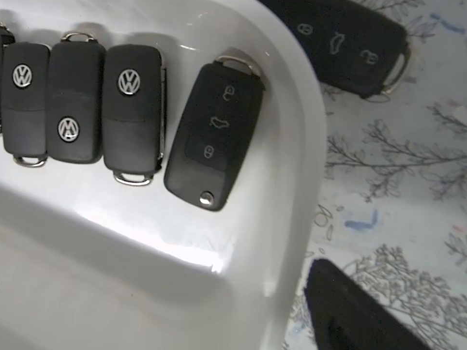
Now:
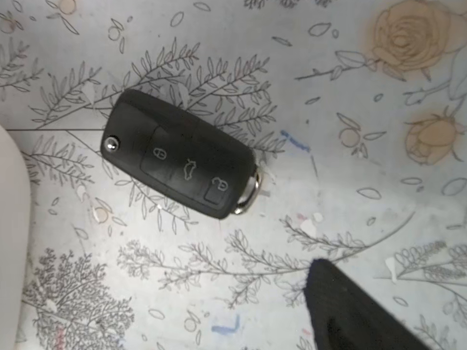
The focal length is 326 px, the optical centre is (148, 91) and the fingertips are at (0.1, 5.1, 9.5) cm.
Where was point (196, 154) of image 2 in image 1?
[344, 27]
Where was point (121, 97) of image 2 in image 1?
out of view
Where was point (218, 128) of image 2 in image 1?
[364, 8]
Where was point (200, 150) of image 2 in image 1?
[349, 23]
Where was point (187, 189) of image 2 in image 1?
[332, 64]
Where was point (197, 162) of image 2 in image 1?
[346, 35]
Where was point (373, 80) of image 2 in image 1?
out of view
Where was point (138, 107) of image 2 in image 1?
out of view
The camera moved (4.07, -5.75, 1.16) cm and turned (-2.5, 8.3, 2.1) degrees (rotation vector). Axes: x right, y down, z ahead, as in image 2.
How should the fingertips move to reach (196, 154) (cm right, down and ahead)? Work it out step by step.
In image 1: (344, 27)
Lens distortion: small
Corrected for the turn = (344, 27) rotated by (2.5, -8.3, -2.1) degrees = (283, 11)
Parallax in y = 11 - 154 = -143 px
Pixels from centre = 11 - 91 = -80 px
Depth = (focal length × move down - pixels from centre × move ahead) / parallax = (326 × (-5.75) - (-80) × 1.16) / (-143) = (-1874.5 - (-92.8)) / (-143) = -1781.7 / (-143) = 12.5 cm
Right of the camera ≈ 1.8 cm
Down from the camera ≈ 2.2 cm
From the fingertips = (right, down, depth) - fingertips = (1.8, 2.2, 12.5) - (0.1, 5.1, 9.5) = (1.7, -2.9, 3.0) cm
Is that point where the fingertips would close? no
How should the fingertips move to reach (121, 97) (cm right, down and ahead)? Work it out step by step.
In image 1: out of view, so can't triangulate
Depth by eye ≈ 14.3 cm
Right of the camera = (x - centre x) × depth / focal length = (121 - 148) × 14.3 / 326 = -1.2 cm
Down from the camera = (y - centre y) × depth / focal length = (97 - 91) × 14.3 / 326 = 0.3 cm
From the fingertips = (right, down, depth) - fingertips = (-1.2, 0.3, 14.3) - (0.1, 5.1, 9.5) = (-1.3, -4.8, 4.8) cm
Is that point where the fingertips would close? no
